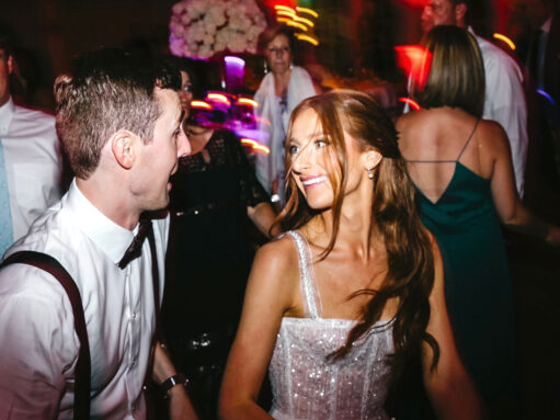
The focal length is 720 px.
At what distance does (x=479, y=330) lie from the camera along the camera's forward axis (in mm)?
2816

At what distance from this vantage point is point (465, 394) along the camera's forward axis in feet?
5.16

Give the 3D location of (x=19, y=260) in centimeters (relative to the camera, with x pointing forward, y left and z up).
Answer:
(135, 50, -10)

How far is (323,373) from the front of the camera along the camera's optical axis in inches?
61.4

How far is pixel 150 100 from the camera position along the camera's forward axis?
1.54m

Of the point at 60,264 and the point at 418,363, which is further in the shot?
the point at 418,363

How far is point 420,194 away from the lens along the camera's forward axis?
2914 mm

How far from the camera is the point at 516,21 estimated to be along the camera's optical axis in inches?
243

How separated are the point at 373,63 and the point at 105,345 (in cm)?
528

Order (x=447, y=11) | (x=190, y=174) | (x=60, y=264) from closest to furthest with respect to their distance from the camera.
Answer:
(x=60, y=264) → (x=190, y=174) → (x=447, y=11)

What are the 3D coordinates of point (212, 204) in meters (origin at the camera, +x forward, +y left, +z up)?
(2.66, 0.25, 0.02)

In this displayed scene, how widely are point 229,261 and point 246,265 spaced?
0.26ft

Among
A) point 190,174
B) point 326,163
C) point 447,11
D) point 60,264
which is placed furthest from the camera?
point 447,11

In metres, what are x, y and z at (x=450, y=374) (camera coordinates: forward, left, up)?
(1.58, -0.37, -0.36)

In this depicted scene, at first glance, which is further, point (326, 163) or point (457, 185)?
point (457, 185)

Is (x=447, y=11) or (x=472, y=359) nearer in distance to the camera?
(x=472, y=359)

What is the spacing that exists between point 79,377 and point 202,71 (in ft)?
7.36

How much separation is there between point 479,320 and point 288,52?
1.98m

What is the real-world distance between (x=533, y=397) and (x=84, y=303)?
2549 millimetres

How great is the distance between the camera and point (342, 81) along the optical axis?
5244 mm

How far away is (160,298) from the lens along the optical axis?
5.72 ft

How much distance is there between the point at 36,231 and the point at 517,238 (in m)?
4.54

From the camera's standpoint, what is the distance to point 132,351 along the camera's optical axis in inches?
63.3
